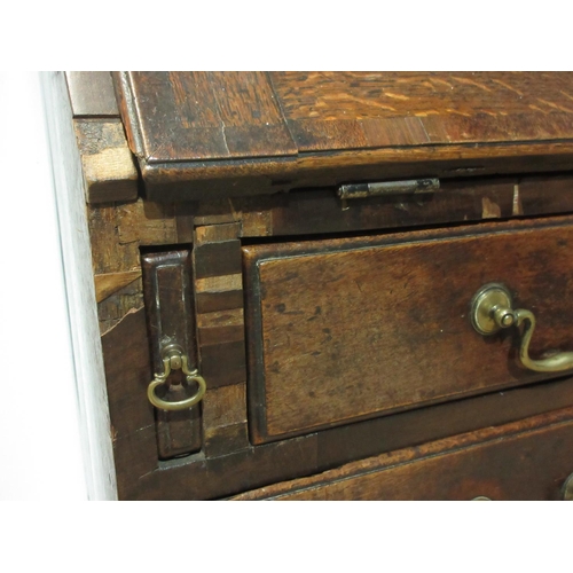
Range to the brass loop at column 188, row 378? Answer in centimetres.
approximately 56.6 centimetres
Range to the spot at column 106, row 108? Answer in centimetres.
approximately 54.4 centimetres
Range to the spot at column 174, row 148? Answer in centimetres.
approximately 52.0 centimetres
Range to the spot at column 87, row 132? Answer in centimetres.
approximately 53.1 centimetres
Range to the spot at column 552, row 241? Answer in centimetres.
approximately 61.5 centimetres
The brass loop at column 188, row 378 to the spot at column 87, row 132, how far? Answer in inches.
approximately 6.1 inches
